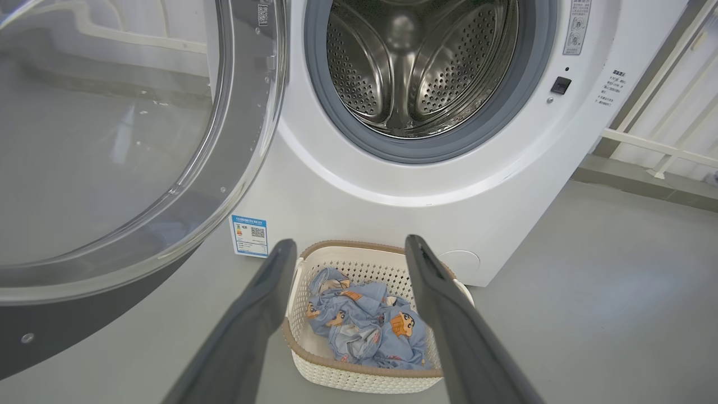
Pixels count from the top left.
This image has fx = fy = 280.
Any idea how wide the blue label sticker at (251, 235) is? ~6.8 centimetres
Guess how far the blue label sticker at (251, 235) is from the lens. ~53.7 centimetres
